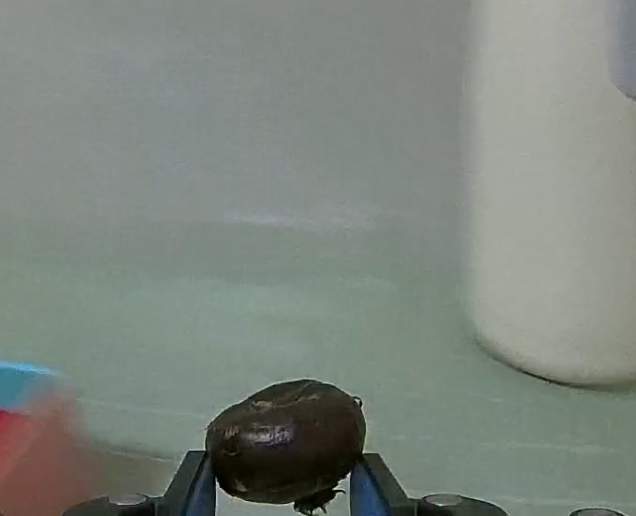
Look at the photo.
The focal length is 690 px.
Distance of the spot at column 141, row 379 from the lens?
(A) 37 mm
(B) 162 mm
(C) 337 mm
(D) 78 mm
C
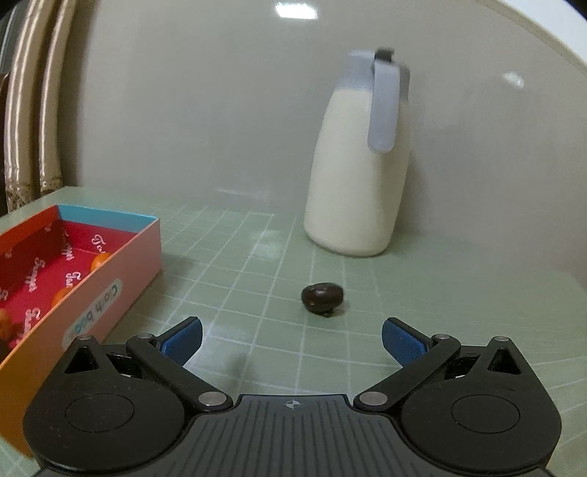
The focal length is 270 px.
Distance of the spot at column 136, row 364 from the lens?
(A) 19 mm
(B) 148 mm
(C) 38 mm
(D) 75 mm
D
